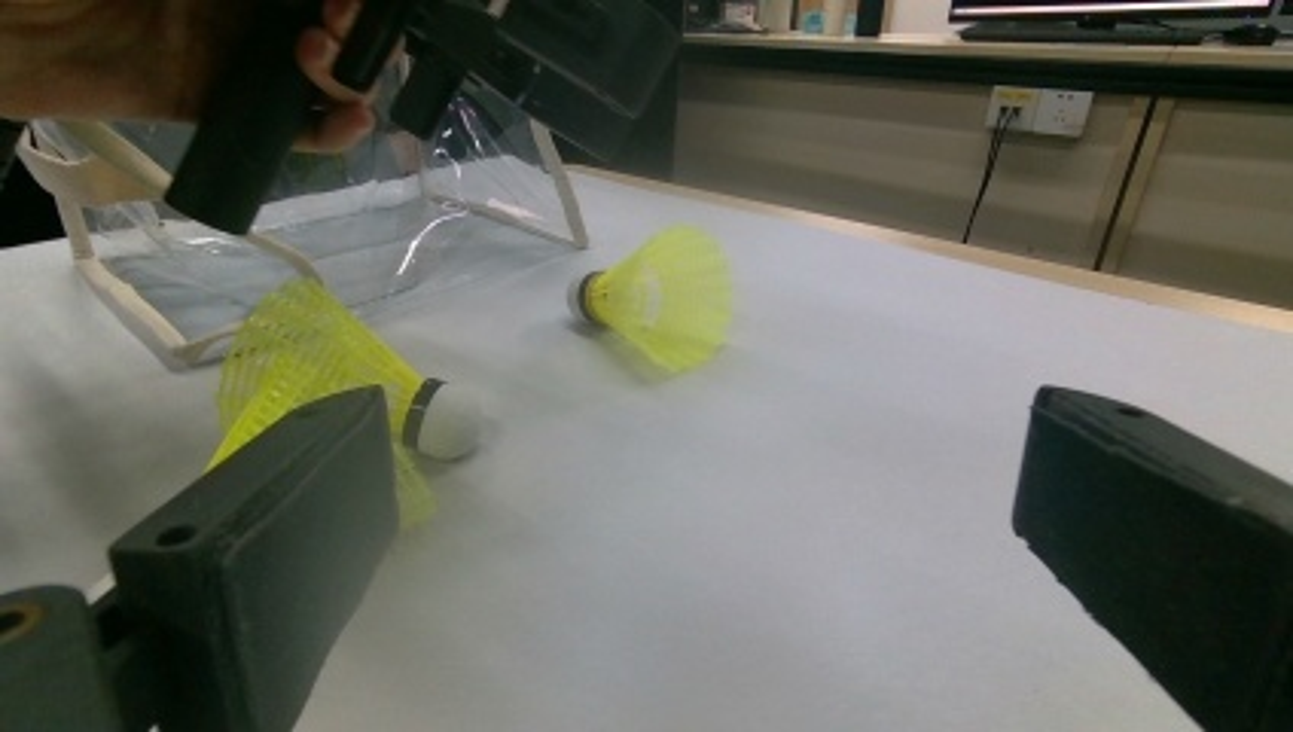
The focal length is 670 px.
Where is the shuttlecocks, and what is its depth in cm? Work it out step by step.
Position in the image: (657, 297)
Edge pixels: (629, 256), (722, 349)
Apparent size = √((722 - 629)² + (349 - 256)²) = 132 px
Real size ≈ 6.1 cm
Depth = focal length · real size / apparent size = 670 · 6.1 / 132 = 31.0 cm
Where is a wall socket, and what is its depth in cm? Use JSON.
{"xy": [1041, 108], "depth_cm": 125.6}
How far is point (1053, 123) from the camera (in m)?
1.250
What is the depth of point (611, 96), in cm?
15.9
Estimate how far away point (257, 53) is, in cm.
19.0
